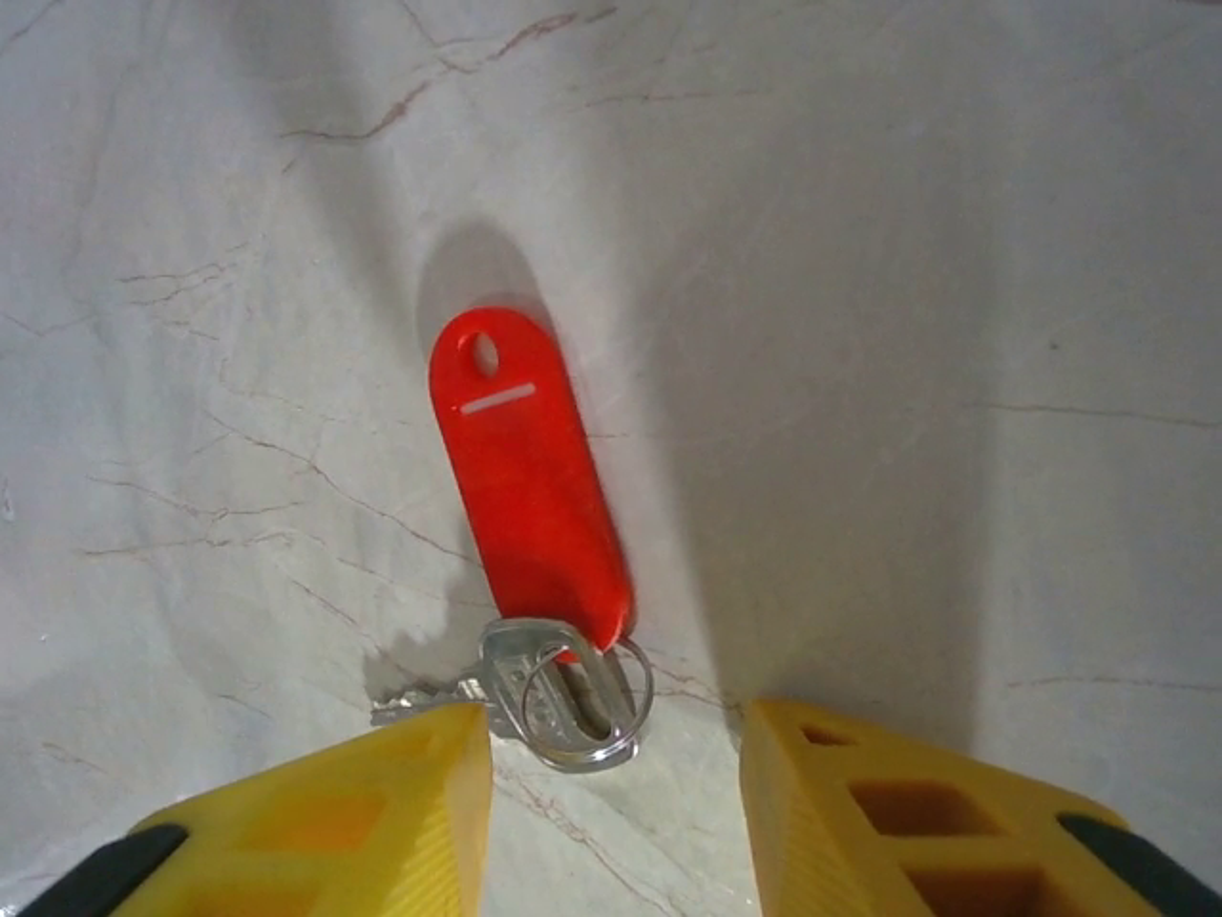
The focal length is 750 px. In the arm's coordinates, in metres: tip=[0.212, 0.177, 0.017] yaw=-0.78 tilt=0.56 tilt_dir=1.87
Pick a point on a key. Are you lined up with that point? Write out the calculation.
Key: at (550, 553)
Where the gripper would land: (646, 711)
Offset right in the picture ≈ -0.013 m
Offset up in the picture ≈ 0.021 m
Picture right, in the arm's axes = (cos(yaw), sin(yaw)) = (cos(-0.78), sin(-0.78)) = (0.711, -0.703)
Picture up, in the arm's axes = (-sin(yaw), cos(yaw)) = (0.703, 0.711)
Move = offset right · picture right + offset up · picture up = -0.013 · (0.711, -0.703) + 0.021 · (0.703, 0.711) = (0.006, 0.024) m
Target = tip + move = (0.212, 0.177) + (0.006, 0.024) = (0.218, 0.201) m
Length of the move = √(0.006² + 0.024²) = 0.025 m
Lined up (within 0.02 m)? 0.025 ≥ 0.02, so no
